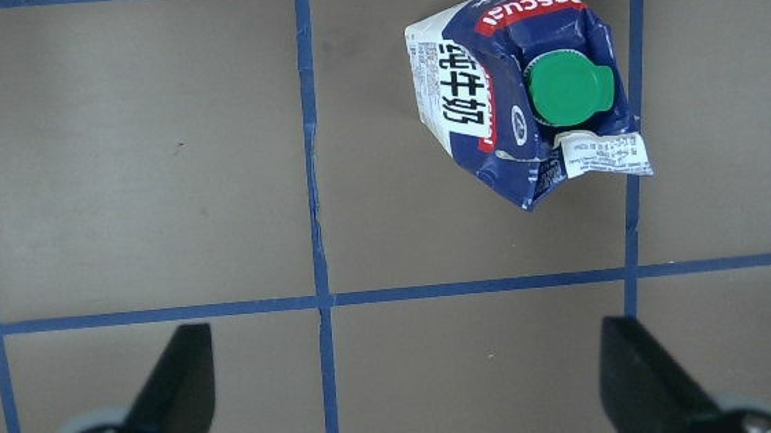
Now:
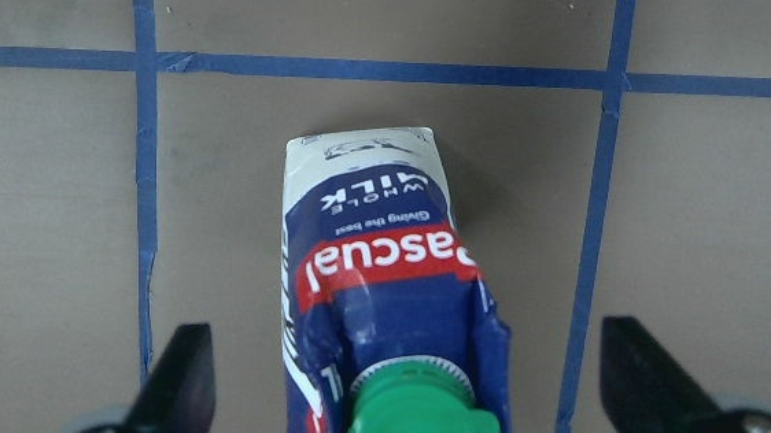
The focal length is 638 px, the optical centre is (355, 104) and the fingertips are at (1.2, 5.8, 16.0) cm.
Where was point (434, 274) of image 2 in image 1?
[559, 9]
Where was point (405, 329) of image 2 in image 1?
[549, 36]
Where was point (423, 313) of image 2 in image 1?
[557, 27]
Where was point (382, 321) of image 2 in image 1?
[535, 34]
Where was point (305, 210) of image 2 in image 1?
[460, 15]
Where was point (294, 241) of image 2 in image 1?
[461, 29]
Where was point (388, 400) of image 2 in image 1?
[549, 65]
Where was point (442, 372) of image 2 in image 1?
[575, 53]
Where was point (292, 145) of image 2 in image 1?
[410, 29]
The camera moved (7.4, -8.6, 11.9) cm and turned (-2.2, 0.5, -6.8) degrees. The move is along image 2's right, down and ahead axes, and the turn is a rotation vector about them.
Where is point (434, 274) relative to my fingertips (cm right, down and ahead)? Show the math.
In image 1: (559, 9)
Lens distortion: small
Without the rotation = (559, 9) rotated by (2.2, -0.5, 6.8) degrees = (565, 9)
Shift in y = 9 − 274 = -265 px
Pixels from centre = 9 − 104 = -95 px
Depth = (focal length × move down − pixels from centre × move ahead) / shift = (638 × (-8.6) − (-95) × 11.9) / (-265) = (-5486.8 − (-1130.5)) / (-265) = -4356.3 / (-265) = 16.4 cm
Right of the camera = (x − centre x) × depth / focal length = (434 − 355) × 16.4 / 638 = 2.0 cm
Down from the camera = (y − centre y) × depth / focal length = (274 − 104) × 16.4 / 638 = 4.4 cm
From the fingertips = (right, down, depth) − fingertips = (2.0, 4.4, 16.4) − (1.2, 5.8, 16.0) = (0.8, -1.4, 0.4) cm
Would closing now pinch that exact spot? maybe
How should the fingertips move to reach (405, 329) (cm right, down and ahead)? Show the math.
In image 1: (549, 36)
Lens distortion: small
Without the rotation = (549, 36) rotated by (2.2, -0.5, 6.8) degrees = (552, 35)
Shift in y = 35 − 329 = -294 px
Pixels from centre = 35 − 104 = -69 px
Depth = (focal length × move down − pixels from centre × move ahead) / shift = (638 × (-8.6) − (-69) × 11.9) / (-294) = (-5486.8 − (-821.1)) / (-294) = -4665.7 / (-294) = 15.9 cm
Right of the camera = (x − centre x) × depth / focal length = (405 − 355) × 15.9 / 638 = 1.2 cm
Down from the camera = (y − centre y) × depth / focal length = (329 − 104) × 15.9 / 638 = 5.6 cm
From the fingertips = (right, down, depth) − fingertips = (1.2, 5.6, 15.9) − (1.2, 5.8, 16.0) = (0.0, -0.2, -0.1) cm
Would closing now pinch that exact spot? yes
